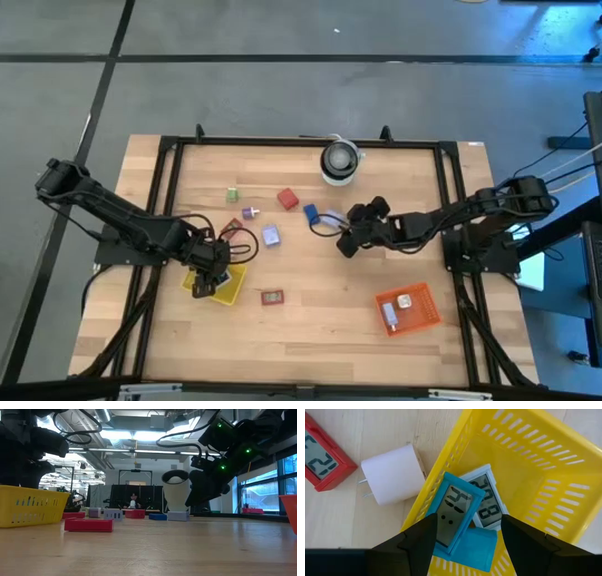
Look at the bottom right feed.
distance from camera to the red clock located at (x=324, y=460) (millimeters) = 125
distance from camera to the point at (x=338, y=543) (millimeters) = 149
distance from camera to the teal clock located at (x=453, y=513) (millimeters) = 118
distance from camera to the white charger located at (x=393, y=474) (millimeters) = 117
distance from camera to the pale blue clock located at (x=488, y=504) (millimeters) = 137
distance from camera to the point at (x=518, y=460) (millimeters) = 148
